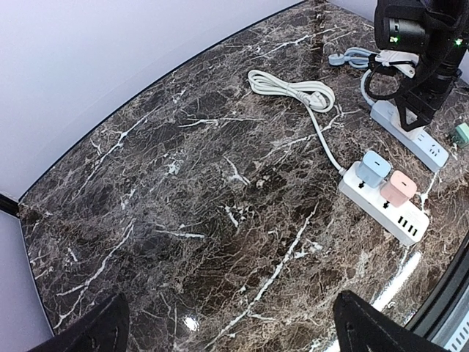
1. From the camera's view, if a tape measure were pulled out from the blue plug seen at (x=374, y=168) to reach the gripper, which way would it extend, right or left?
left
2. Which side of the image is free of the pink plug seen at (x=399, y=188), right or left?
left
